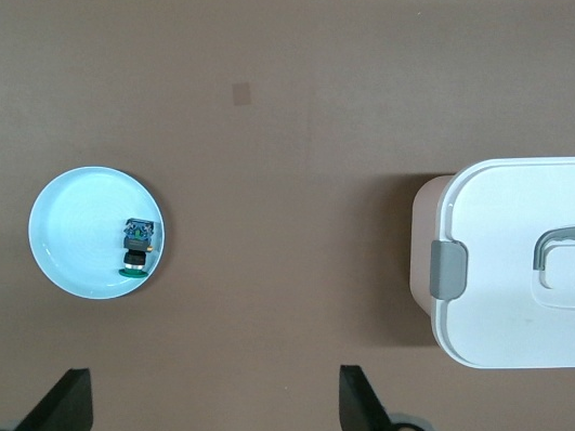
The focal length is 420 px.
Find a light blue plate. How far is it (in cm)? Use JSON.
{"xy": [83, 208], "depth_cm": 58.1}
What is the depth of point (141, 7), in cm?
55.1
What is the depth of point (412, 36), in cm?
56.5
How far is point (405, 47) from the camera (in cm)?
56.6
